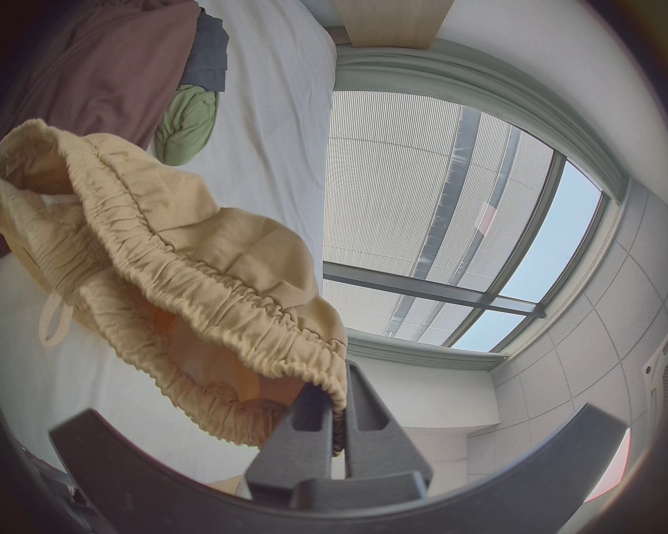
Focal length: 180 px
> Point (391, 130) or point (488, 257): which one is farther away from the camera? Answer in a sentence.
Point (488, 257) is more distant.
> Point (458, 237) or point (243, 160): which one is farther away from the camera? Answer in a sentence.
Point (458, 237) is more distant.
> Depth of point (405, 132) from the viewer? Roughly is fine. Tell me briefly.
Around 0.90 m.
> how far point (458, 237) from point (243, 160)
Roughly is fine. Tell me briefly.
Approximately 1.48 m.
